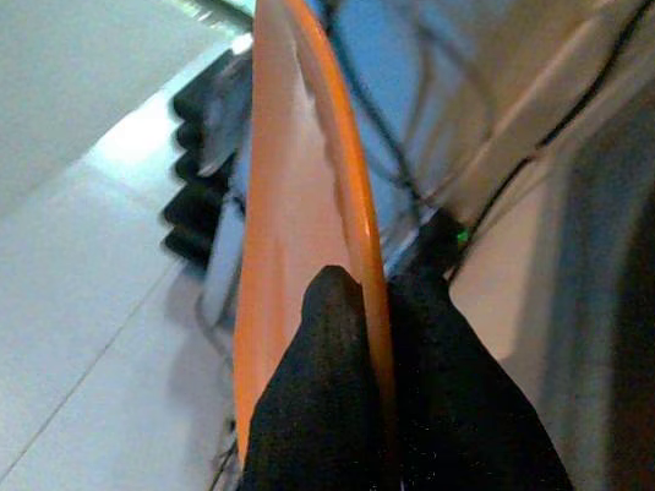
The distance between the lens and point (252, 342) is 9.7 inches.
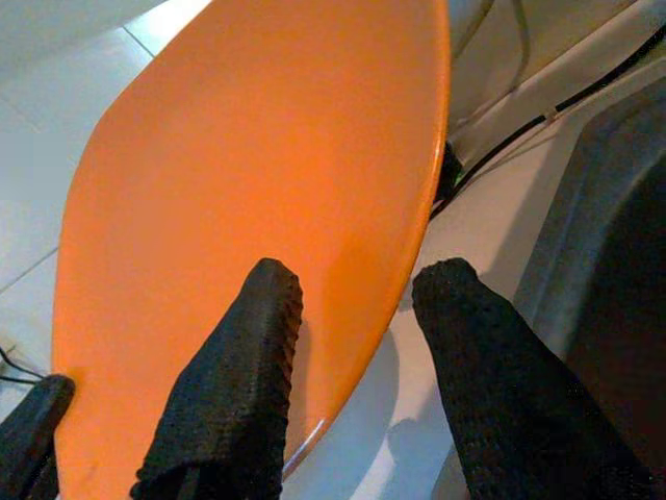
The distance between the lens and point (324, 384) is 4.4 inches.
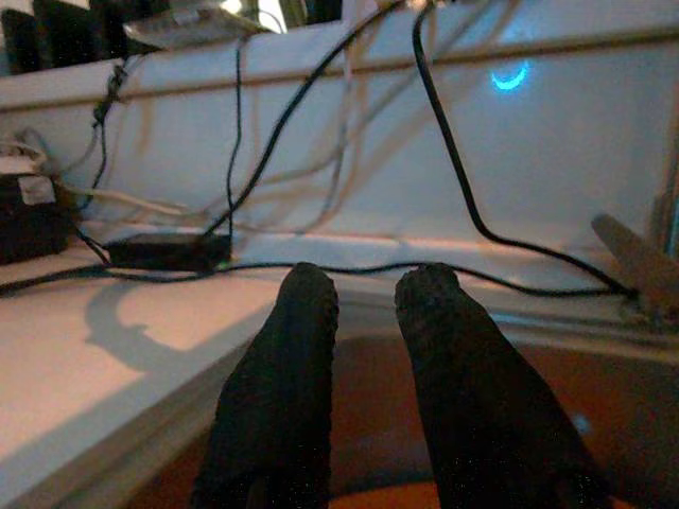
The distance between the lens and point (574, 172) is 13.7 inches.
